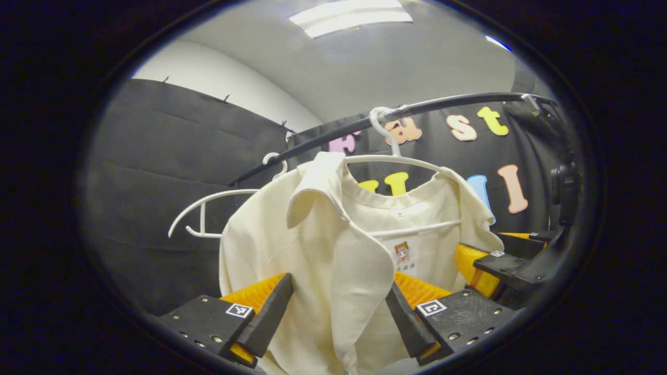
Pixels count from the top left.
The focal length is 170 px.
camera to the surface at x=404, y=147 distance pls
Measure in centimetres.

Maybe 92.0 centimetres.

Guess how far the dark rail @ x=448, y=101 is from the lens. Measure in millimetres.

It's 184 millimetres away.

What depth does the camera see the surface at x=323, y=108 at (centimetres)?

It's 257.4 centimetres away.

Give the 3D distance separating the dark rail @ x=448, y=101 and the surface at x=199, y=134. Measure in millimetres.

Close to 1158 millimetres.

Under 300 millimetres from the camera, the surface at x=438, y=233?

Yes.

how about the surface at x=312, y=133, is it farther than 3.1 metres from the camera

No.

